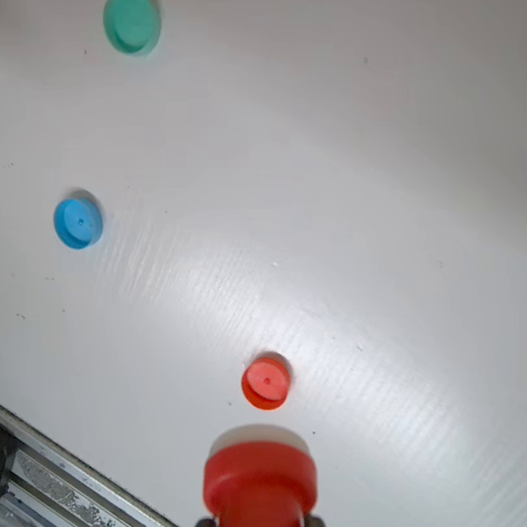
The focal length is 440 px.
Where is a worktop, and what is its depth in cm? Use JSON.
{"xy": [503, 258], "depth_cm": 19.2}
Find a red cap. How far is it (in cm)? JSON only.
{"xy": [267, 381], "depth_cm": 23.6}
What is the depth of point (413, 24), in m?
0.177
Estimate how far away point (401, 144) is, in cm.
19.0
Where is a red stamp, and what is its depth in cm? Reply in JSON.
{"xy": [260, 479], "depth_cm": 9.5}
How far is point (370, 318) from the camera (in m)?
0.214
